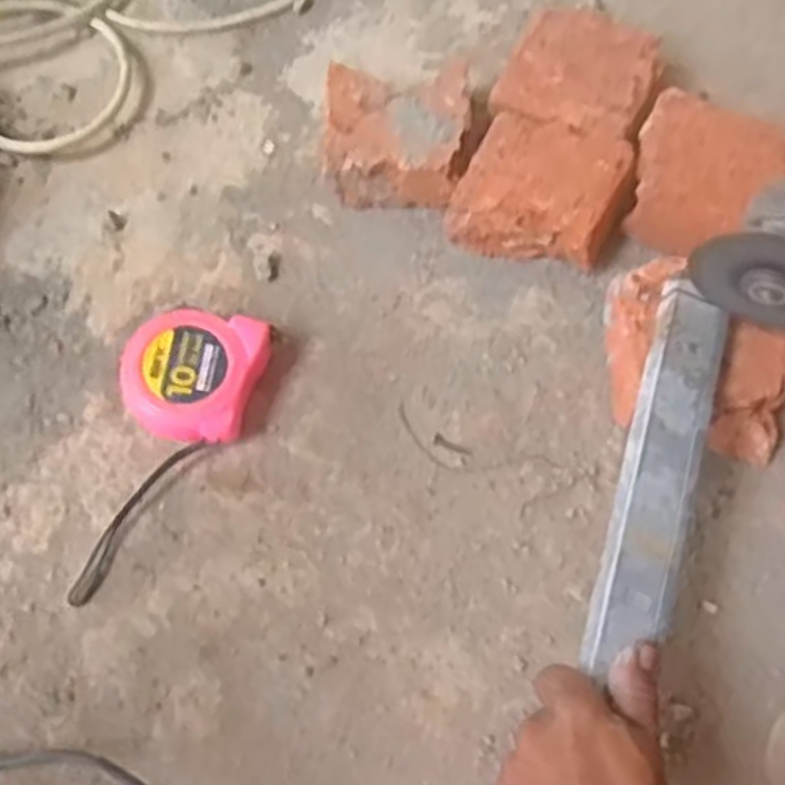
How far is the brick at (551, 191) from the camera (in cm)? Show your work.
Opposite edges: (462, 175), (622, 213)
Actual size ≈ 11.5 cm
Apparent size = √((622 − 462)² + (213 − 175)²) = 164 px
Focal length ≈ 940 px
Depth = focal length × actual size ÷ apparent size = 940 × 11.5 ÷ 164 = 65.9 cm
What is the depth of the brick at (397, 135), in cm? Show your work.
Opposite edges: (322, 129), (471, 129)
Actual size ≈ 10.8 cm
Apparent size = 471 − 322 = 149 px
Depth = focal length × actual size ÷ apparent size = 940 × 10.8 ÷ 149 = 68.1 cm
